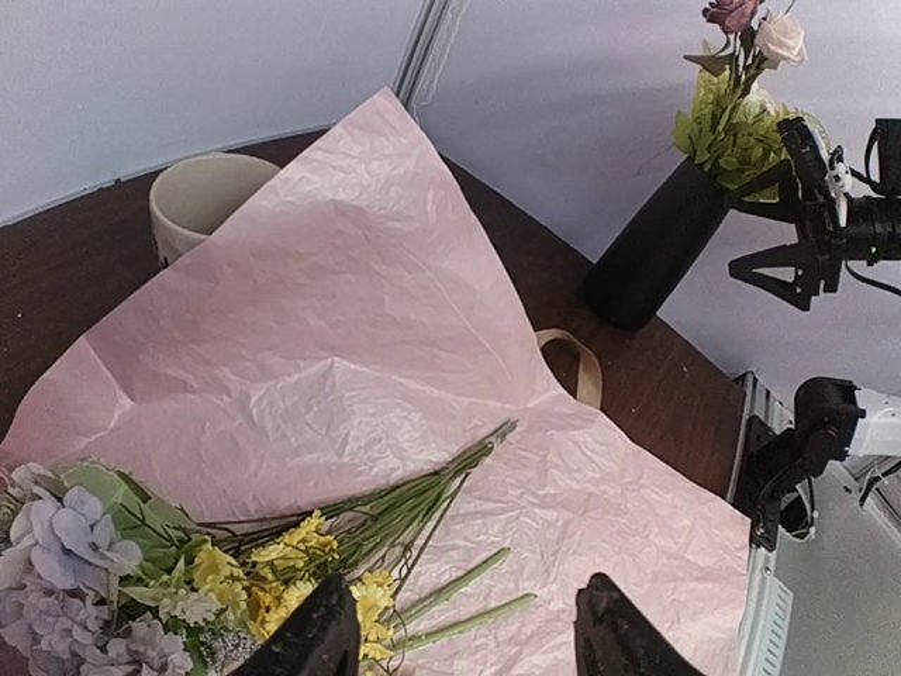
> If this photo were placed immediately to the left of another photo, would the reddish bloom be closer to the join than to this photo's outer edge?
yes
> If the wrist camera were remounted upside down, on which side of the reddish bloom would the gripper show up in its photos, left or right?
right
